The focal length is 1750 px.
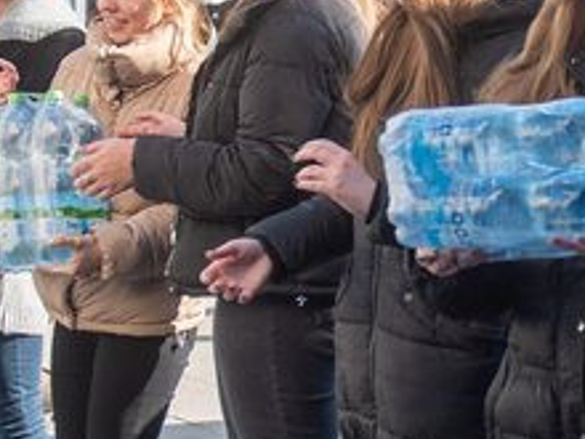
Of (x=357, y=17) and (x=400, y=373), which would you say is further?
(x=357, y=17)

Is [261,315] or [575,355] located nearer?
[575,355]

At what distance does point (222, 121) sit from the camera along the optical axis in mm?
4055

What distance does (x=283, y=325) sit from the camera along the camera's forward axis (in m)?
4.02

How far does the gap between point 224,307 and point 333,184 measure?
3.54 ft

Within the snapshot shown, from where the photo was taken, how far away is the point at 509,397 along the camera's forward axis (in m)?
2.85

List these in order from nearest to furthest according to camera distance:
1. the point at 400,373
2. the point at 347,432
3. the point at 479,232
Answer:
the point at 479,232, the point at 400,373, the point at 347,432

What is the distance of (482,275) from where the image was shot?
2833mm

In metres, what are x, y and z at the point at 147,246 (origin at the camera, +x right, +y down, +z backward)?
(-0.36, 0.07, -4.36)

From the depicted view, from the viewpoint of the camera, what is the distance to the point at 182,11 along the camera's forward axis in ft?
15.2

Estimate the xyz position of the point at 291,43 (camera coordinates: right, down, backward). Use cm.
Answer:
(0, -40, -399)

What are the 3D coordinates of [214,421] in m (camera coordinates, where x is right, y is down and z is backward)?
(-0.37, 0.95, -8.23)

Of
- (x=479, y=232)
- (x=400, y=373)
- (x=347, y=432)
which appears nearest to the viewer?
(x=479, y=232)

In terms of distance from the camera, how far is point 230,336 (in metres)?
4.09

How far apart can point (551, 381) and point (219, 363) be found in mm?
1516

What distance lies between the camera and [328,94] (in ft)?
13.2

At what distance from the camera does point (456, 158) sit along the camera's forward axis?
2.59 meters

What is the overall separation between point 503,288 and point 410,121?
0.35 metres

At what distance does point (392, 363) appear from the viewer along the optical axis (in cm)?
319

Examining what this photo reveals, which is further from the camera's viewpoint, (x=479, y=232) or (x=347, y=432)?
(x=347, y=432)

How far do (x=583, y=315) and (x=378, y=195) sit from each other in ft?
1.43

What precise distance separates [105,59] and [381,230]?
187cm

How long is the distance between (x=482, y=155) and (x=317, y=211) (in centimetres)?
121
